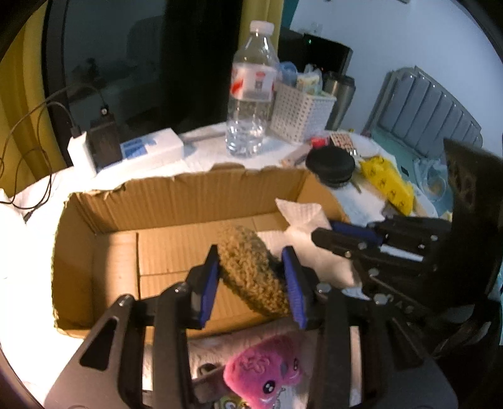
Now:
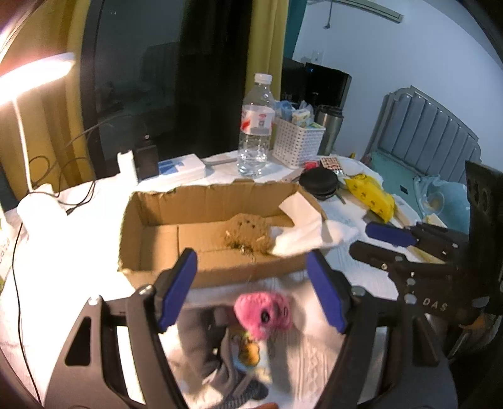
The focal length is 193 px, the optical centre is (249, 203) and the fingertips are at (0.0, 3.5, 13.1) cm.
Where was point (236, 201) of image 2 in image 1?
[217, 196]
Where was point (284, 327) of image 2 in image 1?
[293, 381]
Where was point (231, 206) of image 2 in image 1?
[211, 203]
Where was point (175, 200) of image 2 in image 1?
[127, 199]
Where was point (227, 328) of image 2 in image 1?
[216, 402]
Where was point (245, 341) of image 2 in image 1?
[241, 406]
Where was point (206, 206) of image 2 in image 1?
[174, 204]
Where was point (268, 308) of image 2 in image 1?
[273, 374]
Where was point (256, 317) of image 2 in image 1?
[256, 390]
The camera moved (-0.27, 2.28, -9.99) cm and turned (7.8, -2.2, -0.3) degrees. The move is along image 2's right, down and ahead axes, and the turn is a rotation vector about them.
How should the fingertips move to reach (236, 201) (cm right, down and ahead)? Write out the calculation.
Same point in image 1: (217, 196)
Lens distortion: small
With the camera's turn undone = (217, 196) rotated by (-7.8, 2.2, 0.3) degrees = (224, 222)
Shift in y = 222 - 201 = 21 px
Pixels from centre = 222 - 203 = 19 px
Depth = (focal length · move down - pixels from centre · move ahead) / shift = (193 · 2.28 - 19 · (-9.99)) / 21 = (440.04 - (-189.81)) / 21 = 629.85 / 21 = 30.0 cm
Right of the camera = (x - centre x) · depth / focal length = (236 - 249) · 30.0 / 193 = -2.0 cm
Down from the camera = (y - centre y) · depth / focal length = (201 - 203) · 30.0 / 193 = -0.3 cm
Offset = (right, down, depth) - fingertips = (-2.0, -0.3, 30.0) - (0.0, 3.5, 13.1) = (-2.0, -3.8, 16.9) cm
Between the fingers? no
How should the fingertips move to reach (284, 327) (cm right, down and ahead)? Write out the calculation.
Same point in image 1: (293, 381)
Lens distortion: too large to triangulate
Estimated depth ≈ 18.1 cm
Right of the camera ≈ 3.9 cm
Down from the camera ≈ 13.7 cm
Offset = (right, down, depth) - fingertips = (3.9, 13.7, 18.1) - (0.0, 3.5, 13.1) = (3.9, 10.2, 5.0) cm
Between the fingers? no
